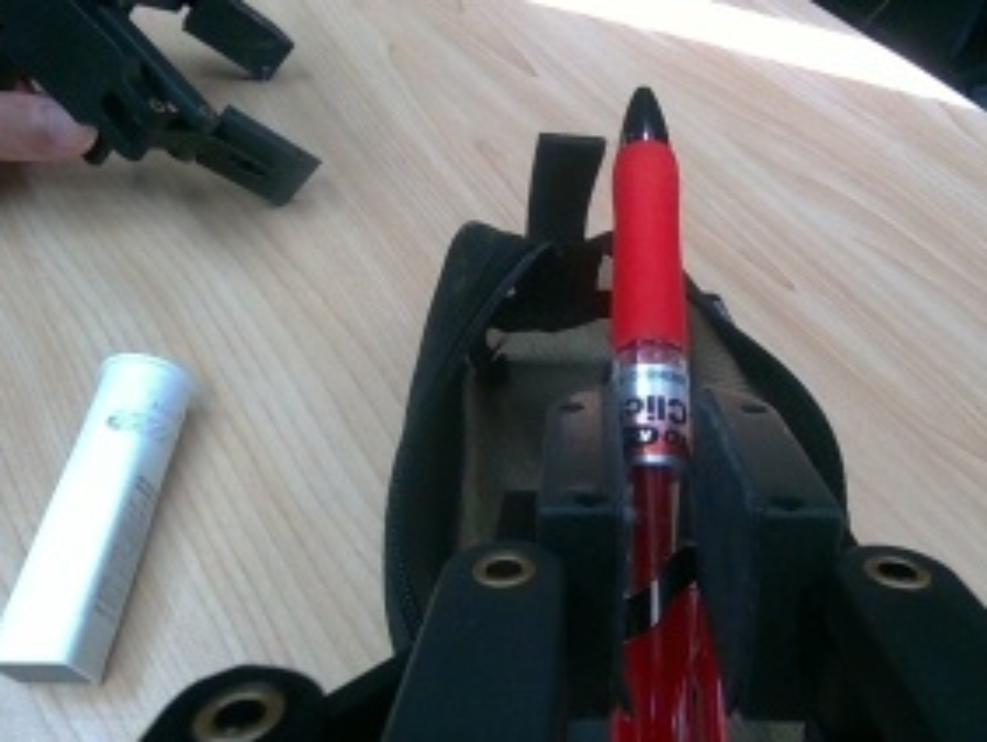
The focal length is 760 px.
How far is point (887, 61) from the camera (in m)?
0.42
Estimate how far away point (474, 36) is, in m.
0.39
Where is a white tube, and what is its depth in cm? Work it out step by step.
Pixel: (68, 600)
Opposite edges: (38, 679), (166, 361)
Size in pixels = √((166 − 38)² + (679 − 361)²) = 343 px
True size ≈ 8.9 cm
Distance = focal length × true size / size in pixels = 760 × 8.9 / 343 = 19.7 cm
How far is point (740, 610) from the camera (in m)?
0.08
